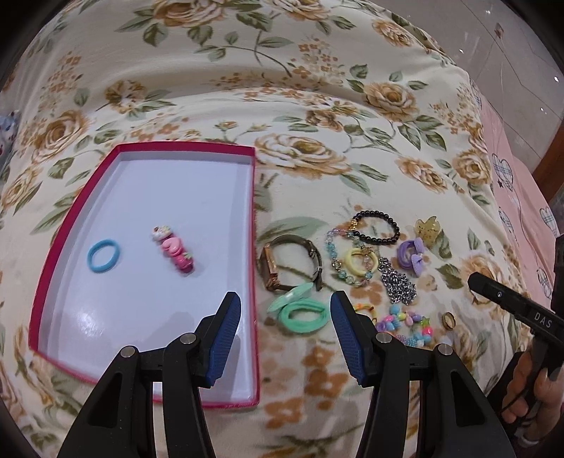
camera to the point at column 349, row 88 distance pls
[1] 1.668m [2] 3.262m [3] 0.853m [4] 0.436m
[4] 0.436m
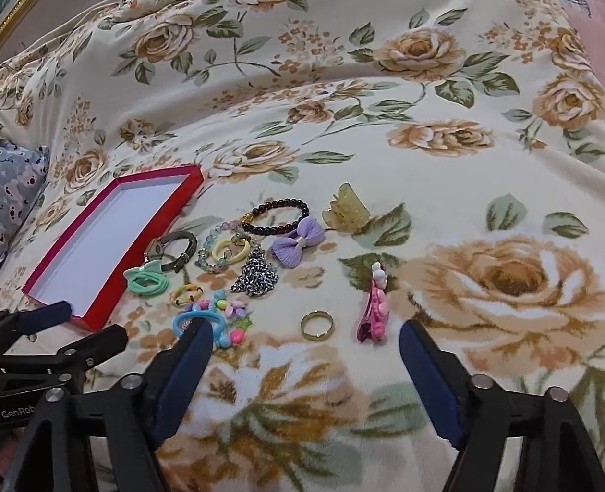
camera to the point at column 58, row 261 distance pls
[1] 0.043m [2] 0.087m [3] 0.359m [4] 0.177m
[3] 0.359m
